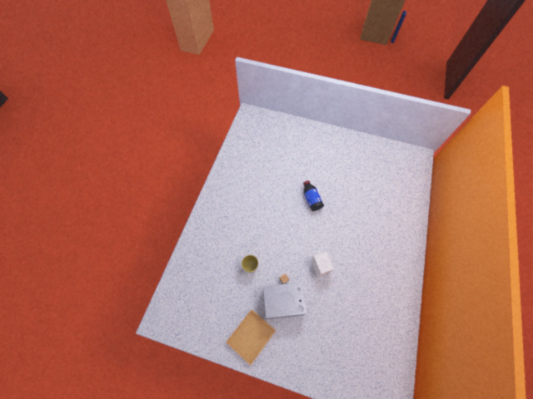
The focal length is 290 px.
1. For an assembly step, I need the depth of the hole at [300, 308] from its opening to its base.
about 1.1 centimetres
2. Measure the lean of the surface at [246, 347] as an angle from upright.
about 90 degrees
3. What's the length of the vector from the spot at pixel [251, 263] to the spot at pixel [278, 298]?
about 17.6 centimetres
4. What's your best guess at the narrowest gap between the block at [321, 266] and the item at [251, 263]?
about 19.8 centimetres
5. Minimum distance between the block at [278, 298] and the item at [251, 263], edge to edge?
about 6.5 centimetres
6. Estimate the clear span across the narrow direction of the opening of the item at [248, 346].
about 10.0 centimetres
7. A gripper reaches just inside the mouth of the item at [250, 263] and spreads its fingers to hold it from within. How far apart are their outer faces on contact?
about 5.7 centimetres
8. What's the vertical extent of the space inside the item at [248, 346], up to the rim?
about 1.1 centimetres
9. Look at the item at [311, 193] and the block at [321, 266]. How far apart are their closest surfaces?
about 18.4 centimetres
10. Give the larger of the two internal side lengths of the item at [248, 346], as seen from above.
about 12.4 centimetres
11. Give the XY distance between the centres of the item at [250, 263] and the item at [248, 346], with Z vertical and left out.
about 23.7 centimetres
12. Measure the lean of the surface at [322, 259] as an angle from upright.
about 90 degrees
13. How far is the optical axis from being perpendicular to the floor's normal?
about 65 degrees
